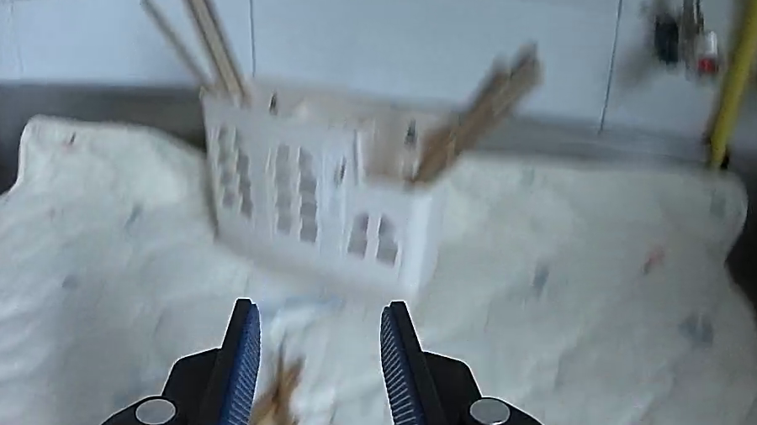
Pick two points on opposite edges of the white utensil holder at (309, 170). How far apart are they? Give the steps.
Actual span ≈ 14.0 cm
Edges: (305, 268), (332, 90)
Span in the image = √((332 - 305)² + (268 - 90)²) = 180 px
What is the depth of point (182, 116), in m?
0.514
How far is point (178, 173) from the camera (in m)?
0.520
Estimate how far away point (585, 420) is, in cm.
27.3
